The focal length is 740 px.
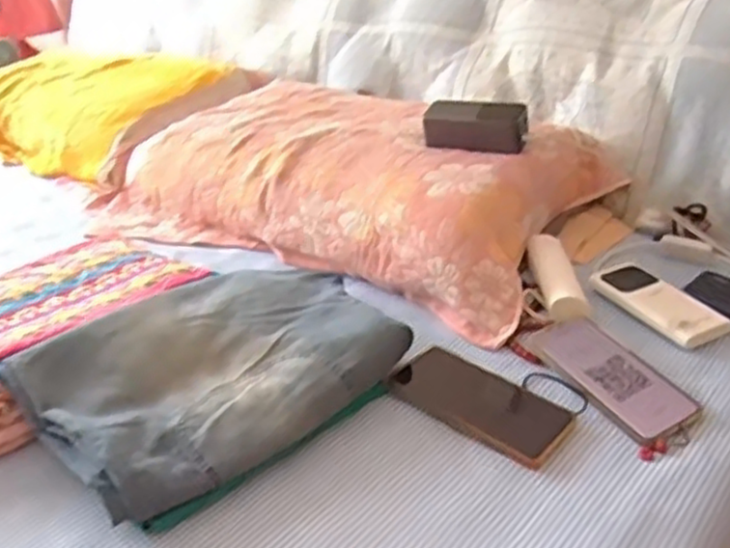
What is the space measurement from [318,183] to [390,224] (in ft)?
0.466

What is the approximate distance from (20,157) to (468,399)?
1042mm

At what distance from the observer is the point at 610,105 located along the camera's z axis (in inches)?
40.06

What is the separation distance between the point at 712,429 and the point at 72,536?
55.0 centimetres

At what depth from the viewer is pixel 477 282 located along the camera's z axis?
31.67 inches

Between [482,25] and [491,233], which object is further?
[482,25]

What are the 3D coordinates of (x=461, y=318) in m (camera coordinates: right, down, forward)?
(0.105, 0.049, 0.807)

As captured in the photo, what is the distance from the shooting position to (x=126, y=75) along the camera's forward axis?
4.322 ft

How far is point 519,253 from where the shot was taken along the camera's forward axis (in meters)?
0.872

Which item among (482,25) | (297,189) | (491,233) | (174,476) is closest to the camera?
(174,476)

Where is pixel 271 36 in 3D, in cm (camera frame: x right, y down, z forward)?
(-18.5, -47.2, 146.6)

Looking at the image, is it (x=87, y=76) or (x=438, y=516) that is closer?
(x=438, y=516)

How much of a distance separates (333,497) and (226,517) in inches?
3.42

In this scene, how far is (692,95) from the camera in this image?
0.952 metres

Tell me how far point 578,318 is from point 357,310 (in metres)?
0.239

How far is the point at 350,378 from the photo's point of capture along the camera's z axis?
684 millimetres

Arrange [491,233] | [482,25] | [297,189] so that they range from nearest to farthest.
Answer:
[491,233]
[297,189]
[482,25]

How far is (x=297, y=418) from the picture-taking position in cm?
63.8

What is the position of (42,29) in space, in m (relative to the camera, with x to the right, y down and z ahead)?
(-0.980, -0.745, 2.250)

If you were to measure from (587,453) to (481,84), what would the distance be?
677 mm

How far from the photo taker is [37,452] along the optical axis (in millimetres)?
651

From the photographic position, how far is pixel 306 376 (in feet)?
2.194

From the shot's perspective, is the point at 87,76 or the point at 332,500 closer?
the point at 332,500
